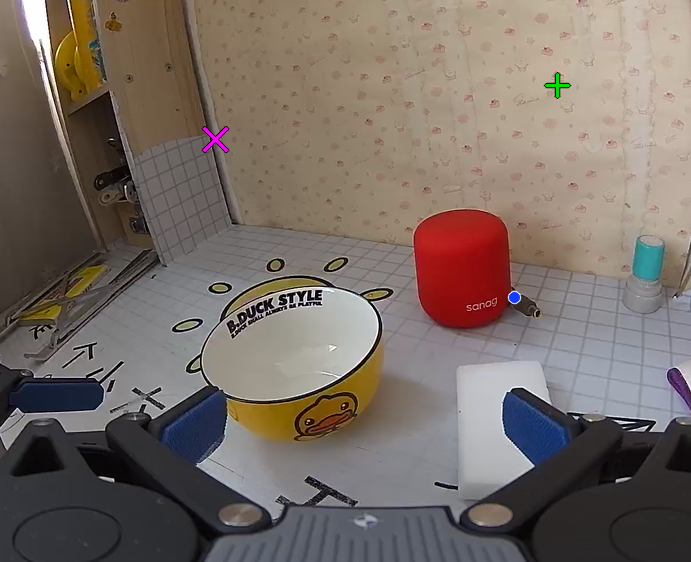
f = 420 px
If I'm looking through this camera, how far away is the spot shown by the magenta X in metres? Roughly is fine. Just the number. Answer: 0.58
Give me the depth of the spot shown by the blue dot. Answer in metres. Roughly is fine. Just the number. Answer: 0.34
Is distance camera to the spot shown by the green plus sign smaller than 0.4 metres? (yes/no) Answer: yes
